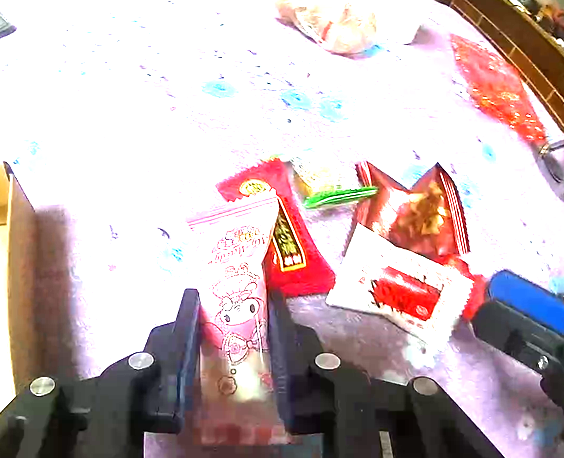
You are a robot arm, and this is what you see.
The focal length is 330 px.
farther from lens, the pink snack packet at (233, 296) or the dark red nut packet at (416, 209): the dark red nut packet
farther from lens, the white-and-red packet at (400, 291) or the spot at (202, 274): the white-and-red packet at (400, 291)
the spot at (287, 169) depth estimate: 6.4 in
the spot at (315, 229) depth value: 6.3 in
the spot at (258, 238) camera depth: 4.9 in
